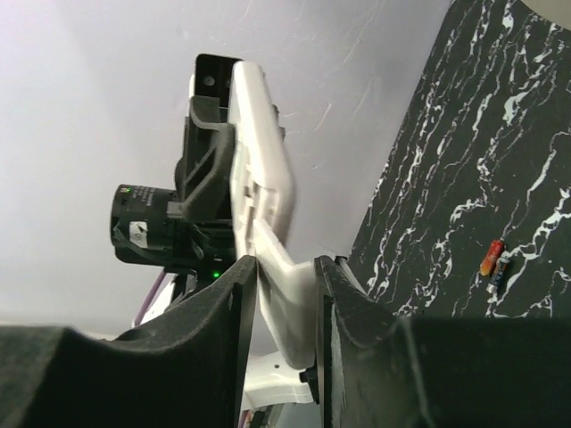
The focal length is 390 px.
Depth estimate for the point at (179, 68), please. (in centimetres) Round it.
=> 65cm.
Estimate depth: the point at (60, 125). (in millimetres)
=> 650mm.
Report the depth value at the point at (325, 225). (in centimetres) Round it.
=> 80cm.
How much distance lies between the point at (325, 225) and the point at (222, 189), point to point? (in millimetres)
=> 581mm.
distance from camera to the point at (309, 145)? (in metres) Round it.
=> 0.73m.
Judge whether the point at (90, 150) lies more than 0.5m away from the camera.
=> Yes.
